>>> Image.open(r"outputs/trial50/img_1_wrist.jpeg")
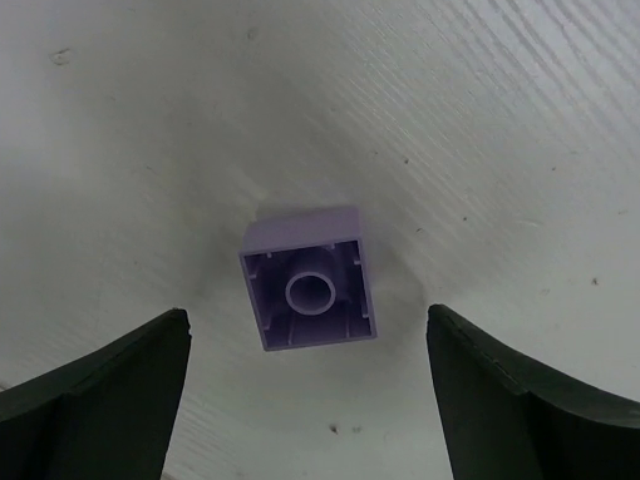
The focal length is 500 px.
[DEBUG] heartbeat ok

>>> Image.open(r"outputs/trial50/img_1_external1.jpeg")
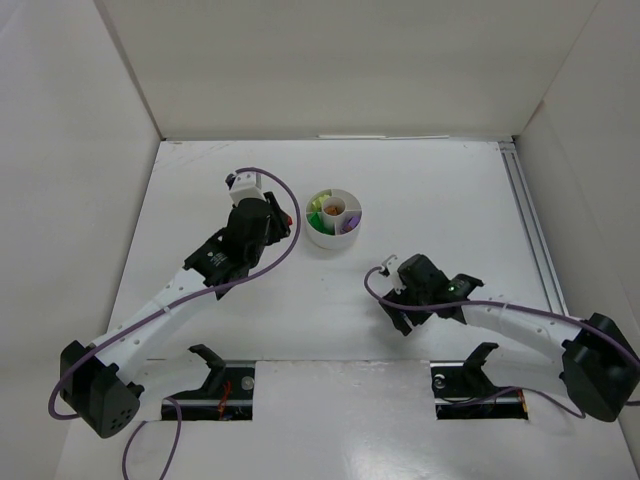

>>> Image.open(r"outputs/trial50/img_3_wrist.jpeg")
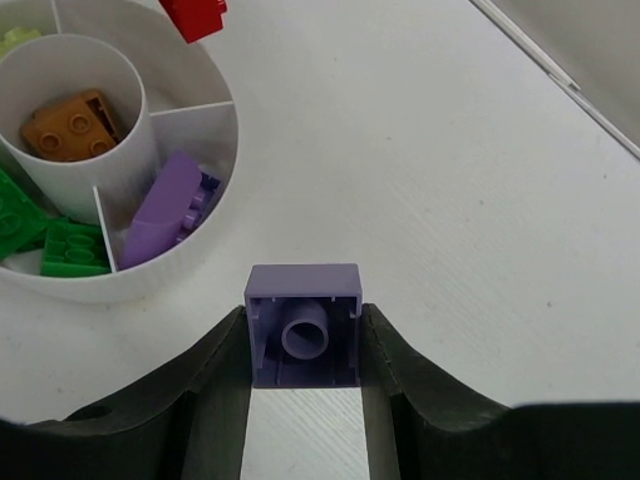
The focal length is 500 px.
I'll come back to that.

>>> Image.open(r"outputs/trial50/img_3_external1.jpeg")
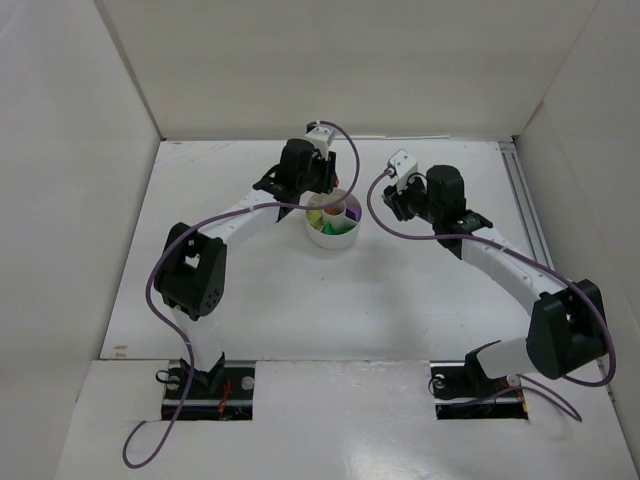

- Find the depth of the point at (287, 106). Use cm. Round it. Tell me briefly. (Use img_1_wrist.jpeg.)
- The point at (287, 106) sits 13 centimetres from the camera.
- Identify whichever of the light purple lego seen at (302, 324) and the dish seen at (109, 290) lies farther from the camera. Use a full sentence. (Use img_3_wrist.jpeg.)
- Of the light purple lego seen at (302, 324) and the dish seen at (109, 290), the more remote from the camera is the dish.
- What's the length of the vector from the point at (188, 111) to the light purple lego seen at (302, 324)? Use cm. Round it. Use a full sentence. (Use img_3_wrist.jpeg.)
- The straight-line distance between the point at (188, 111) and the light purple lego seen at (302, 324) is 15 centimetres.
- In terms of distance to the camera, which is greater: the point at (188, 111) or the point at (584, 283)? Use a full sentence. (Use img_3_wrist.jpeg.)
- Between the point at (188, 111) and the point at (584, 283), the greater distance from the camera belongs to the point at (584, 283).
